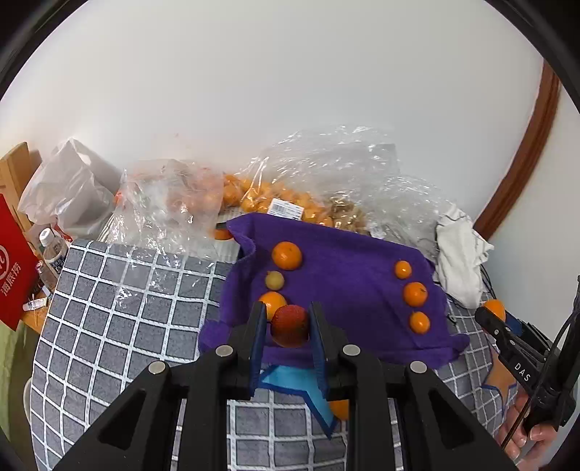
Input: What's the range from the camera to the spot at column 158, row 391? Measure in millimeters. No need to be exact.
Output: 53 millimetres
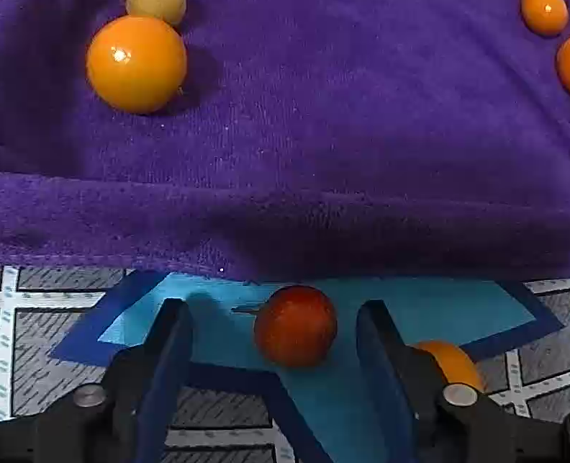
Input: What's the range from the camera to the spot at column 554, row 435? Measure in millimeters. No need to be exact.
Output: 67 millimetres
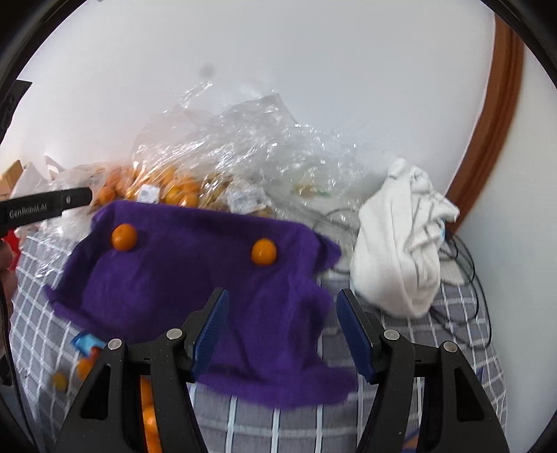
Input: What's the range from the camera to the spot at column 253, row 291? Measure in millimeters. No need to be exact.
Output: 244 millimetres
